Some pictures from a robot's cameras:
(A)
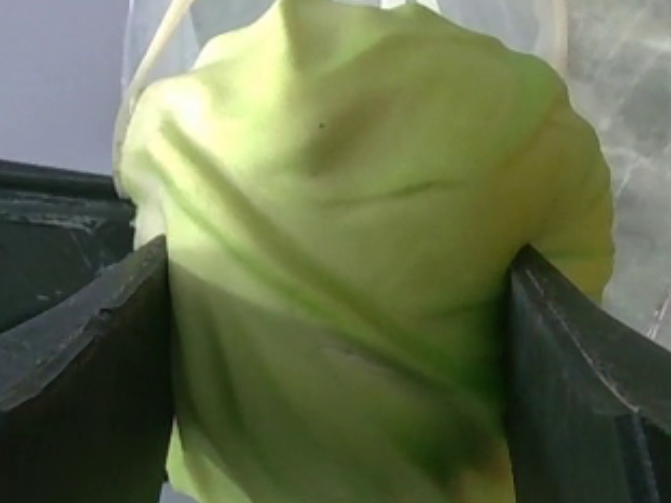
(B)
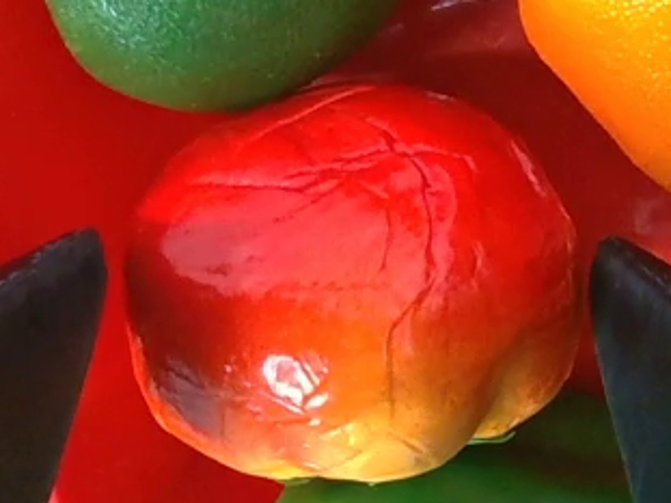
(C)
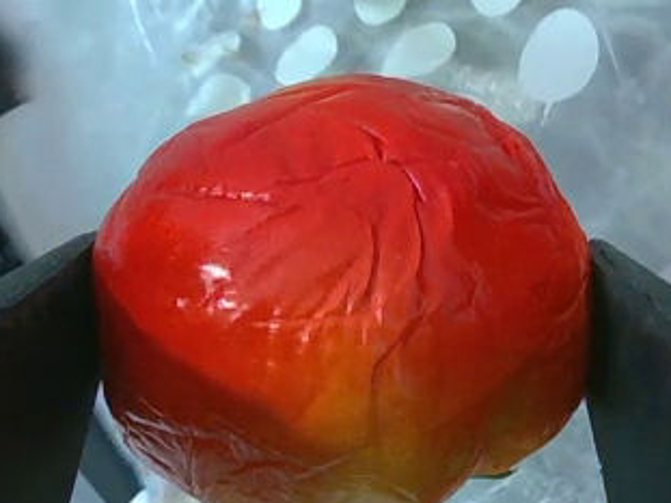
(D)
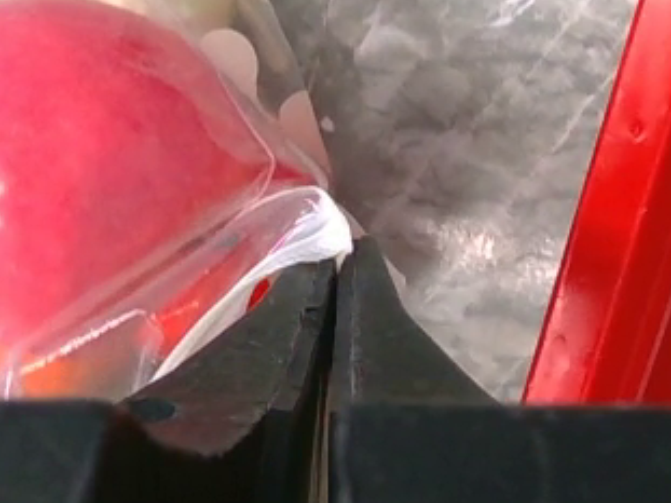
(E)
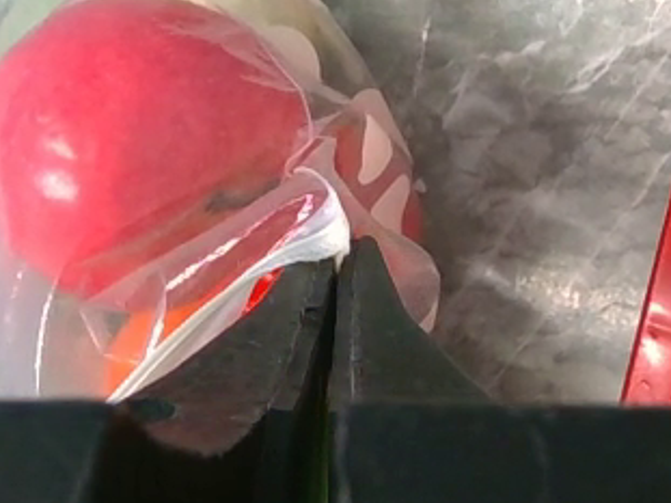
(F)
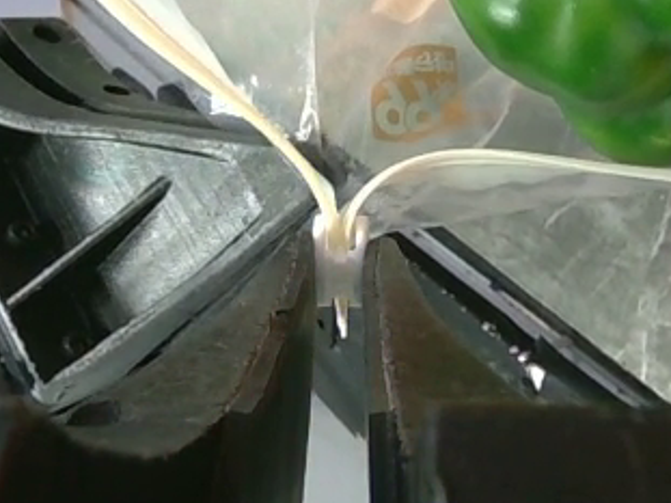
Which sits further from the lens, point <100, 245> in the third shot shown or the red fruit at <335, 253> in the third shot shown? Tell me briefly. It would be point <100, 245> in the third shot shown.
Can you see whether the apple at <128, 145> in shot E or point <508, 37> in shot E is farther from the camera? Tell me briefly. I think point <508, 37> in shot E.
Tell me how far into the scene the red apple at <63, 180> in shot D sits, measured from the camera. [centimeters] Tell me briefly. That's 16.8 centimeters.
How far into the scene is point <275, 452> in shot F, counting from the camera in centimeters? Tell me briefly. Point <275, 452> in shot F sits about 10.1 centimeters away.
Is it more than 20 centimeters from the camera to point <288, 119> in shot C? no
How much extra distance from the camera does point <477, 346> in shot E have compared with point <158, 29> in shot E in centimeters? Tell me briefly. 12.0 centimeters, approximately.
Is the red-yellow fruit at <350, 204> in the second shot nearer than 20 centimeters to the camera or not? yes
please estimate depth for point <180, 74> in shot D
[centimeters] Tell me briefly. Looks like 18.5 centimeters.
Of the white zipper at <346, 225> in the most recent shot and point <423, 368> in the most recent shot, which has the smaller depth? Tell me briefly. The nearer one is point <423, 368> in the most recent shot.
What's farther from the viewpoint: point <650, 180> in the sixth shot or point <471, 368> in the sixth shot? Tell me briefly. Looks like point <650, 180> in the sixth shot.
